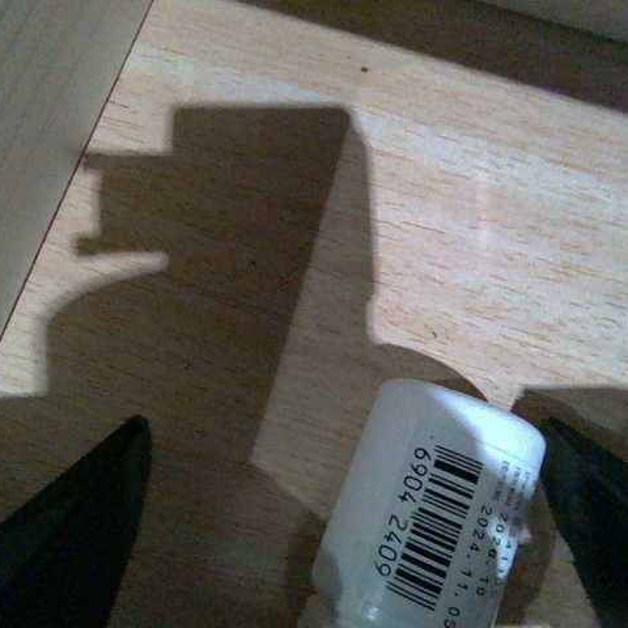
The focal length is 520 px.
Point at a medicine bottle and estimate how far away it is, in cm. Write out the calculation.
Pixel: (429, 512)
Opposite edges: (339, 495), (515, 555)
Span in the image = sqrt((515 - 339)^2 + (555 - 495)^2) = 186 px
Real span ≈ 3.0 cm
Depth = focal length * real span / span in the image = 520 * 3.0 / 186 = 8.4 cm
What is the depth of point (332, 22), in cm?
13.5
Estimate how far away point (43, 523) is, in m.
0.071
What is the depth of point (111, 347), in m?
0.114
